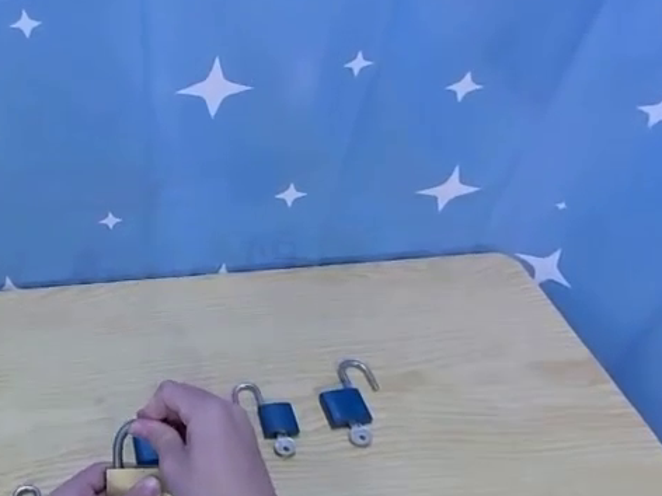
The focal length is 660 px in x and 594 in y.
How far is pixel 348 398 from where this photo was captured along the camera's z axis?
2.125 feet

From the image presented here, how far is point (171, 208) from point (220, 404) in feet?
0.884

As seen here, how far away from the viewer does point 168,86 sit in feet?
1.832

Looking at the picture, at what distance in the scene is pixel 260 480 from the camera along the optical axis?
44.6cm

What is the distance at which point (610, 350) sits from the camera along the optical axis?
76.5 centimetres

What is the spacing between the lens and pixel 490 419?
667mm

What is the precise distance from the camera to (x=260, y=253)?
738mm

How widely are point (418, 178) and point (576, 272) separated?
0.199 metres

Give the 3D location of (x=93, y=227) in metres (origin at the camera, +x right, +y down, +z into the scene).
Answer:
(-0.232, -0.022, 0.636)

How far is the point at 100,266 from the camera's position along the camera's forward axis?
0.678m

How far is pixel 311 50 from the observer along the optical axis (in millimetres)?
581

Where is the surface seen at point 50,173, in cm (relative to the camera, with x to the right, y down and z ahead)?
(-25.3, -7.7, 57.3)

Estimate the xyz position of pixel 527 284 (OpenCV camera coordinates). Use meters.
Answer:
(0.199, 0.043, 0.811)

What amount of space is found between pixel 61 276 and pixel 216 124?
25.2 cm

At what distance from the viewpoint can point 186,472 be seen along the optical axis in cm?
43.5
